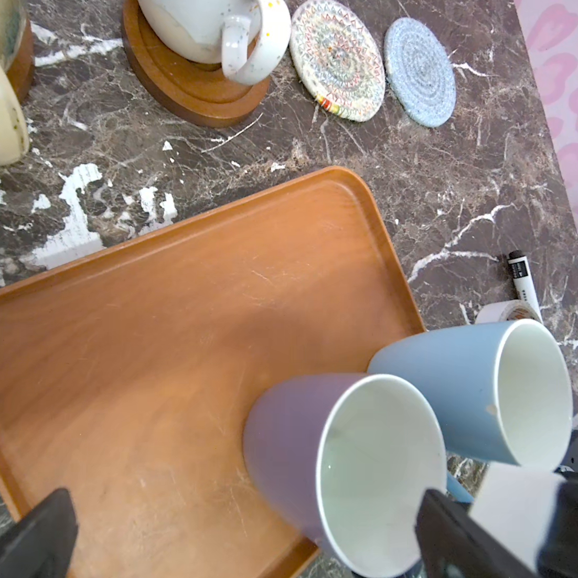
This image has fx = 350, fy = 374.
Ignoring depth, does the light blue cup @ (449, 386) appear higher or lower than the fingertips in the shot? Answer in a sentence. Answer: The light blue cup @ (449, 386) is higher in the shot.
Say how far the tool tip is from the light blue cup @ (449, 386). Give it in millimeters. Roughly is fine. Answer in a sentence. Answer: It measures 171 millimetres.
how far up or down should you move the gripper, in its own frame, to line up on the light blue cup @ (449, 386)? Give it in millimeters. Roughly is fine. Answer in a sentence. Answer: You'd move 47 millimetres down.
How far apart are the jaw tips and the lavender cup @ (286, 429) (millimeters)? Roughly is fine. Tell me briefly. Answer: My estimate: 95 millimetres.
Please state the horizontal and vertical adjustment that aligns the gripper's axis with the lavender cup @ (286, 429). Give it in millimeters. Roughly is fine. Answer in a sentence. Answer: It's 25 millimetres right and 49 millimetres down in the gripper's frame.
